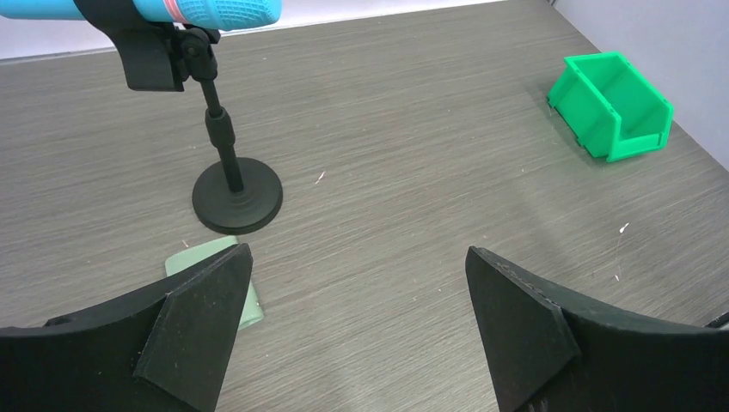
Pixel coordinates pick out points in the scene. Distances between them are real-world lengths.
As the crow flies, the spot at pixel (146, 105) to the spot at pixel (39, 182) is 164mm.
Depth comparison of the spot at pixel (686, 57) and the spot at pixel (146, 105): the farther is the spot at pixel (686, 57).
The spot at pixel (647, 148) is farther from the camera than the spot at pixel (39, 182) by 148mm.
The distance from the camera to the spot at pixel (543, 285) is 98mm.
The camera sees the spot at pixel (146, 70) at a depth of 283mm.
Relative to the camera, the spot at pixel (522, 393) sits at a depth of 98mm.
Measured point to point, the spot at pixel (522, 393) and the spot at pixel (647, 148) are 661mm apart.
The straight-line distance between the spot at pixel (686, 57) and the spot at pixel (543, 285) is 851mm.
